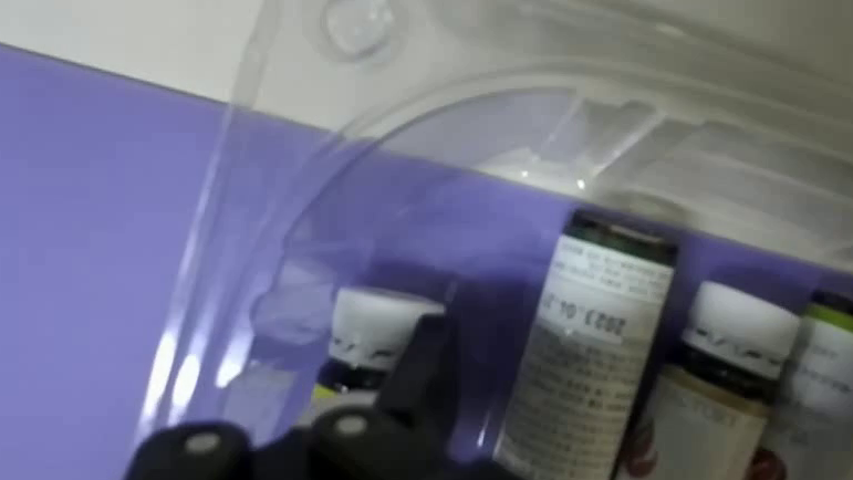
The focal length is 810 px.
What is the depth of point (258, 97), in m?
0.17
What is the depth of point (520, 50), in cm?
17.8
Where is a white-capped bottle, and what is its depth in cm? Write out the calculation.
Location: (698, 428)
Endpoints: (649, 398), (758, 442)
Apparent size = √((758 − 649)² + (442 − 398)²) = 118 px
Real size ≈ 2.3 cm
Depth = focal length × real size / apparent size = 810 × 2.3 / 118 = 15.8 cm
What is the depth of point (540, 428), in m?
0.16
